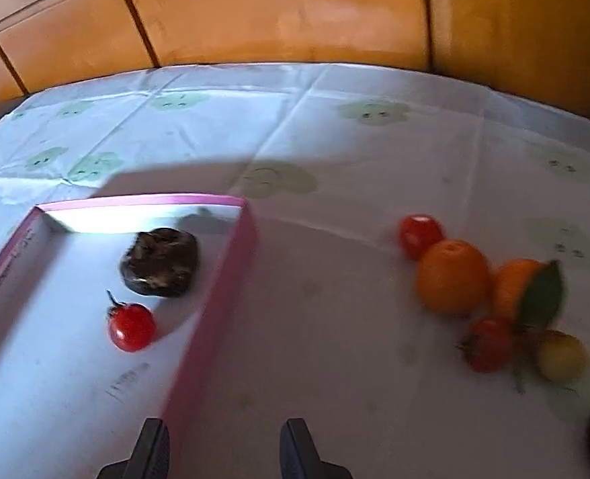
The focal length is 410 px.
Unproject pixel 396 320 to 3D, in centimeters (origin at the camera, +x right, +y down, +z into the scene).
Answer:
(5.4, 4.0, 20.9)

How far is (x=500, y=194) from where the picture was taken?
0.874ft

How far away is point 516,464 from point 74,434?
22.4 cm

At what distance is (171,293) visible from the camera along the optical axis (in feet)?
0.73

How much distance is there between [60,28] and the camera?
20.90 inches

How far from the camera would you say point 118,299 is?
237 millimetres

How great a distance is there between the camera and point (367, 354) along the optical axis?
19.7 cm

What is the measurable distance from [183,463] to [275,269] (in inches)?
4.69

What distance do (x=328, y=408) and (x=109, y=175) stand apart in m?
0.28

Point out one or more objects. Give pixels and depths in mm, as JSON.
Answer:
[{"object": "tablecloth", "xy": [332, 387], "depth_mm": 187}, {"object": "green leaf", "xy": [543, 297], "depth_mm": 169}, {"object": "small red fruit", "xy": [489, 344], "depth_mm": 173}]

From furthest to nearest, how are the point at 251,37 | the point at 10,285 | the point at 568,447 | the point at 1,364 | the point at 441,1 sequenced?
the point at 251,37
the point at 441,1
the point at 10,285
the point at 1,364
the point at 568,447

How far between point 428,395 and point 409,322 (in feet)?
0.13

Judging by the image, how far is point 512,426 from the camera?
0.536ft

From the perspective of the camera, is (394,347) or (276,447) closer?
(276,447)

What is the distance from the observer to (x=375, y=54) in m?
0.42

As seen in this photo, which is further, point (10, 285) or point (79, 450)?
point (10, 285)

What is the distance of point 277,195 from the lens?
0.28 metres

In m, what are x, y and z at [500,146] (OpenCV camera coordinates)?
(0.168, -0.081, 0.302)
